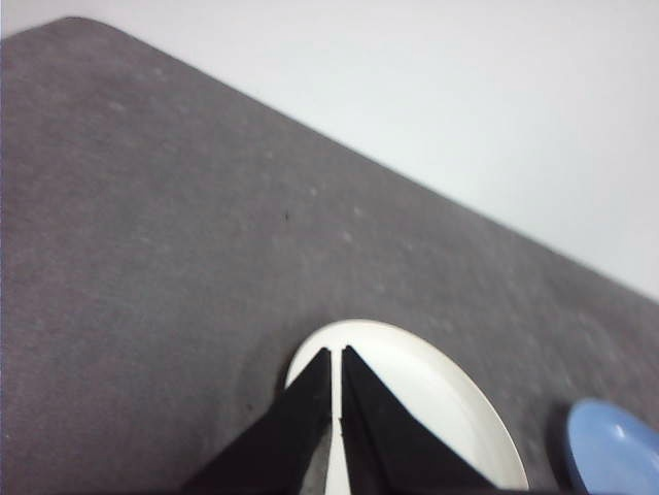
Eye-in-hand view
What tool-frame translation puts the tip on the white plate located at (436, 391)? A rough figure will do. 8 cm to the right, then 18 cm down, then 23 cm forward
